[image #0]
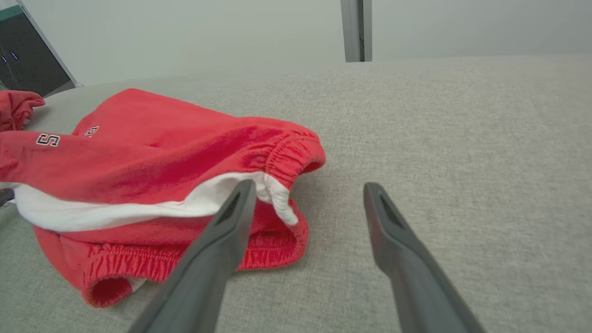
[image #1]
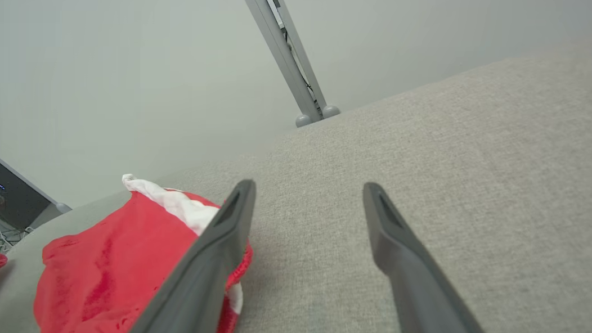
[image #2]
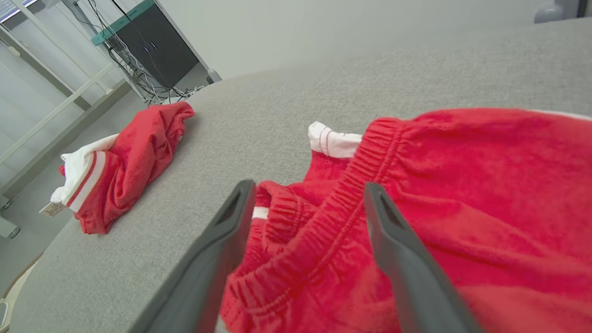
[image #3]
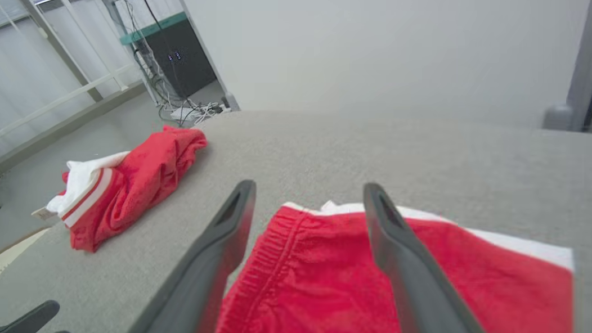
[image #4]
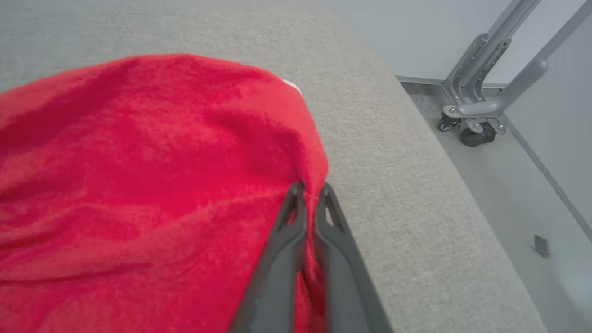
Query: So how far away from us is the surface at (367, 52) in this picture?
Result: 0.286 metres
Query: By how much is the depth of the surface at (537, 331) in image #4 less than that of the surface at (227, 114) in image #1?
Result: 0.533 metres
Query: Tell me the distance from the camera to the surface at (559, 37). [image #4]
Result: 0.607 metres
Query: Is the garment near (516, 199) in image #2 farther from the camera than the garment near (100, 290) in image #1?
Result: no
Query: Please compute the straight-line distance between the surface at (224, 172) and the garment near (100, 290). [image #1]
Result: 0.167 metres
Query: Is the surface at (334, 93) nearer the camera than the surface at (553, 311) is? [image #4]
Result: yes
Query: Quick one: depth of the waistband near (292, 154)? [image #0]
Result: 0.133 metres
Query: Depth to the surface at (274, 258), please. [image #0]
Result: 0.150 metres
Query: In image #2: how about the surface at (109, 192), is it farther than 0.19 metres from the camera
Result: yes
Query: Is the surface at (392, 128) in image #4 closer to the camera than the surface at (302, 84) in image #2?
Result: yes
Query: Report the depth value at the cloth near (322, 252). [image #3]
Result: 0.149 metres
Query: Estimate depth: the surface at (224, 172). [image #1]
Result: 0.346 metres
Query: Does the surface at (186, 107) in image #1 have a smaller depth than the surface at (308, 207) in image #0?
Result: no
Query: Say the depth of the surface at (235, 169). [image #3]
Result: 0.349 metres
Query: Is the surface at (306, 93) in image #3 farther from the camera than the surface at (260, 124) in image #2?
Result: yes
